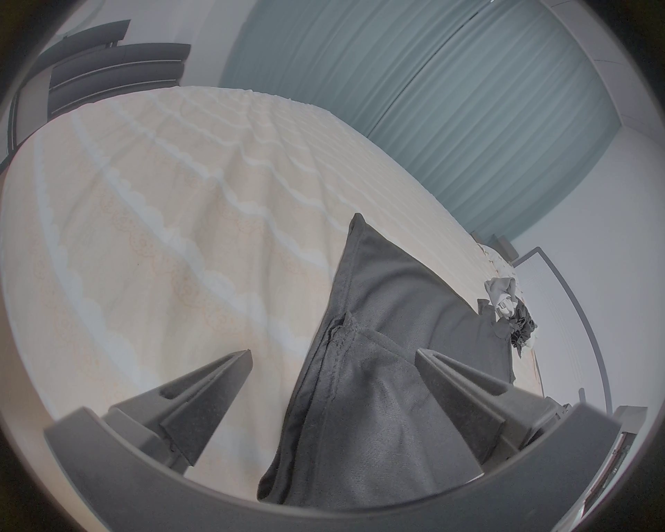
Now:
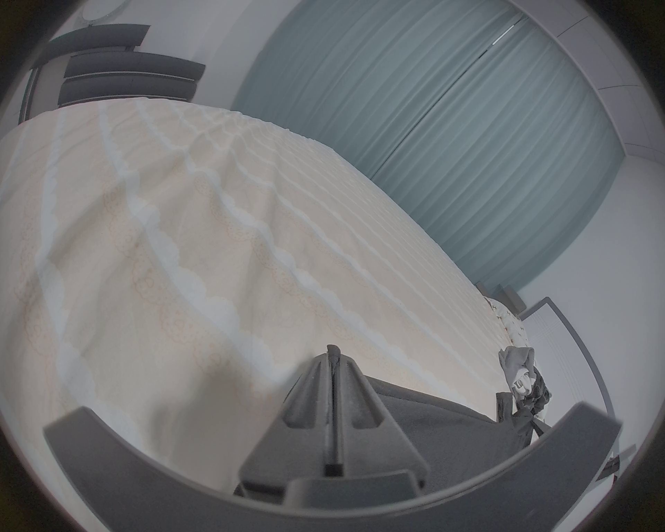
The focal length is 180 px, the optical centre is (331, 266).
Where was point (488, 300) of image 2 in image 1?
[481, 246]
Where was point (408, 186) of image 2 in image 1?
[403, 142]
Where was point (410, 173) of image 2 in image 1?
[405, 129]
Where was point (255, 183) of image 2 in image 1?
[298, 148]
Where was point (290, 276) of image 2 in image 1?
[335, 196]
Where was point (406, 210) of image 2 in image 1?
[402, 164]
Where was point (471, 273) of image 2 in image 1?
[467, 222]
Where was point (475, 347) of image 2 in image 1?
[458, 264]
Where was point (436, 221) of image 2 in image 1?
[431, 174]
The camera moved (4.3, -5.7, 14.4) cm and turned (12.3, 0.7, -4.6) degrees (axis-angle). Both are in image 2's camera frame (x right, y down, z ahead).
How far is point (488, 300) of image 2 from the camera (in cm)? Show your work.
In image 1: (481, 246)
Lens distortion: too large to triangulate
Estimated depth ≈ 106.8 cm
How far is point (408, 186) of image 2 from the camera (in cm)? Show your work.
In image 1: (403, 142)
Lens distortion: too large to triangulate
Estimated depth ≈ 127.6 cm
